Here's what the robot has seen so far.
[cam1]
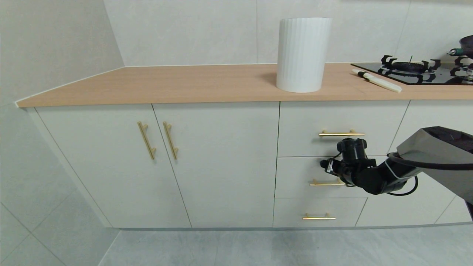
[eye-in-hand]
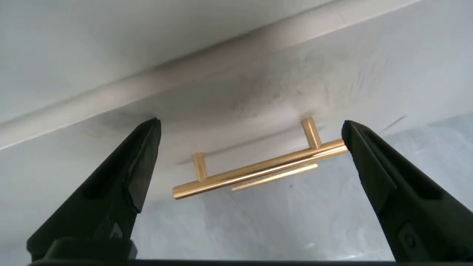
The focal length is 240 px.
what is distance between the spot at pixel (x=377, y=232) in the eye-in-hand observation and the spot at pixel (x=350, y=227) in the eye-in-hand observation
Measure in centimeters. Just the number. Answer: 6.4
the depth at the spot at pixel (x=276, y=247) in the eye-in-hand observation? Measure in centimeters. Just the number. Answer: 61.7
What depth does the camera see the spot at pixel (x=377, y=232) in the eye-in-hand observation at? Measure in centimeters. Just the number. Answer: 57.4
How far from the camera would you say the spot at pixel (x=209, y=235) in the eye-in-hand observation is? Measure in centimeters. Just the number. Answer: 67.2
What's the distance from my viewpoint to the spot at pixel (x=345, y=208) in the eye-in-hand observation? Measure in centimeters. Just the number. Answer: 59.3
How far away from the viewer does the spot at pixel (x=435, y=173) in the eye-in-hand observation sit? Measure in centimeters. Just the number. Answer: 55.8
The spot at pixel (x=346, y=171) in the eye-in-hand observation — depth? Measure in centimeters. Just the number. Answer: 60.5
